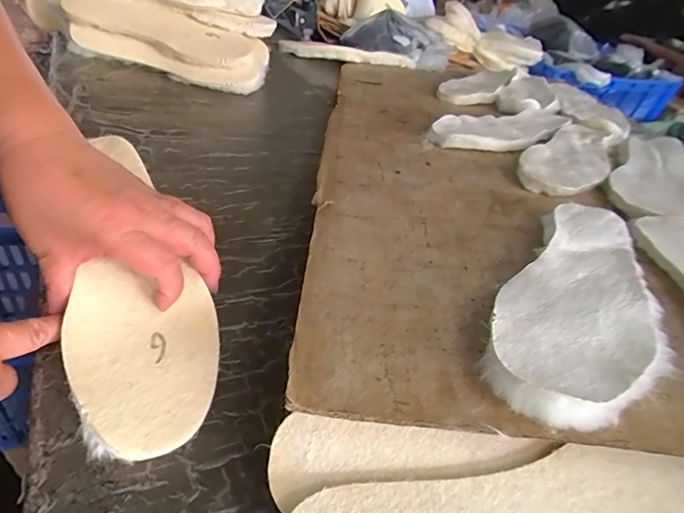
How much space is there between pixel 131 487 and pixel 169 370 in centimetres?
6.8

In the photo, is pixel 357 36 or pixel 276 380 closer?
pixel 276 380

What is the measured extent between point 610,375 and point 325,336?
0.550ft

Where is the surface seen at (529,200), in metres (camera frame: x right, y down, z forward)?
(0.205, -0.061, 0.470)

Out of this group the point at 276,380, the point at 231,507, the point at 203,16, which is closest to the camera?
the point at 231,507

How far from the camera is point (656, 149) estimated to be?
1.947ft

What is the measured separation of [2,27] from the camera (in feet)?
0.963

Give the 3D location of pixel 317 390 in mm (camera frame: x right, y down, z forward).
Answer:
(-13, 74, 238)

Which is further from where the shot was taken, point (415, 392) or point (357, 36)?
point (357, 36)

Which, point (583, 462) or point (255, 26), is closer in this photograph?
point (583, 462)

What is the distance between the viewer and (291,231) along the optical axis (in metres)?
0.458

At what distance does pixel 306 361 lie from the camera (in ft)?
0.829

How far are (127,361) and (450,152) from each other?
449 mm

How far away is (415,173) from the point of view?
1.623ft

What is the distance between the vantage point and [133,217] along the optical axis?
27.8 cm

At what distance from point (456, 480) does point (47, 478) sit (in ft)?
0.722

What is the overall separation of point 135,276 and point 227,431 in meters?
0.130

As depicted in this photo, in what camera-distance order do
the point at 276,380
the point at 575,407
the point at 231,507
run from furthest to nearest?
the point at 276,380 > the point at 231,507 > the point at 575,407

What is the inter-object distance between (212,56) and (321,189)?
37.1 centimetres

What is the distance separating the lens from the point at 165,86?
652 millimetres

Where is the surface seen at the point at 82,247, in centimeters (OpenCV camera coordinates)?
(-16.3, -0.5, 27.1)

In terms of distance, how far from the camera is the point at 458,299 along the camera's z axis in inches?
12.44

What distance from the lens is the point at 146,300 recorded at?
0.311 metres
